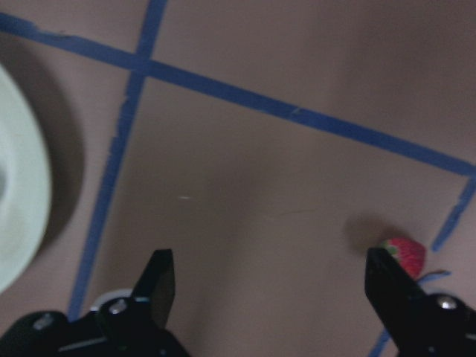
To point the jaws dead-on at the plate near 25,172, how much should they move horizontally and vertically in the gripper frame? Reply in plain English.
0.151 m to the left and 0.028 m up.

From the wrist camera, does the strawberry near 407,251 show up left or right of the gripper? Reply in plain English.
Right, as far as I can tell.

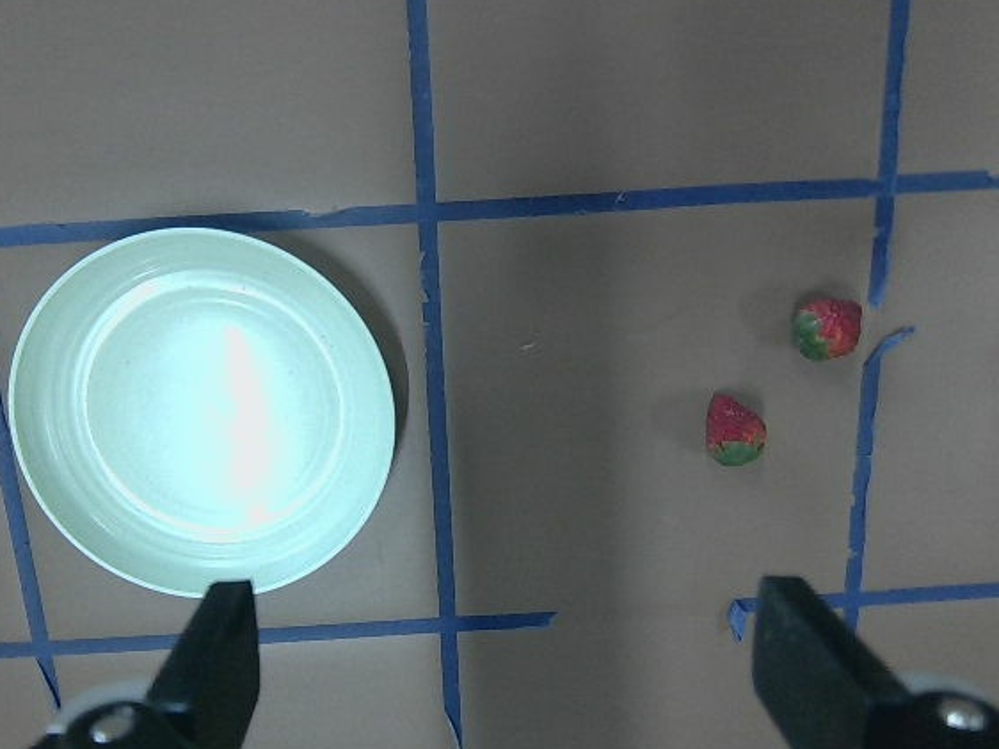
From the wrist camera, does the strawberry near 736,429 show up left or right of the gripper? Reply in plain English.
Right, as far as I can tell.

